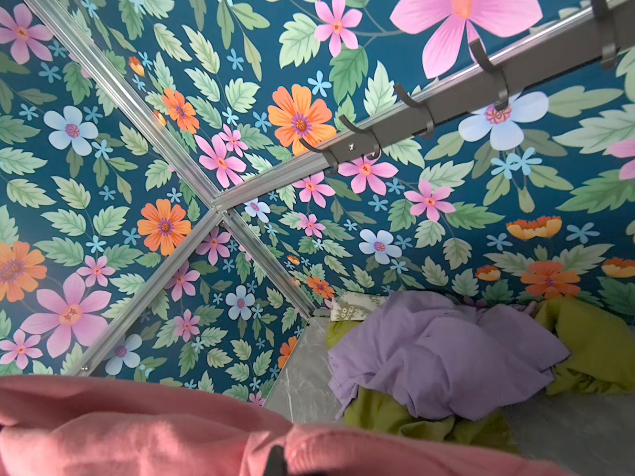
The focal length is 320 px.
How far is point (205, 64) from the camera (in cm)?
51.1
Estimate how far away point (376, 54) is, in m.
0.366
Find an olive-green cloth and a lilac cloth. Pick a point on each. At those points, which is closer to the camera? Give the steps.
Olive-green cloth: at (375, 412), depth: about 54.7 cm
Lilac cloth: at (458, 361), depth: about 44.1 cm
Depths: 44.1 < 54.7
Closer to the camera: lilac cloth
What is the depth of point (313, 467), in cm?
7.9
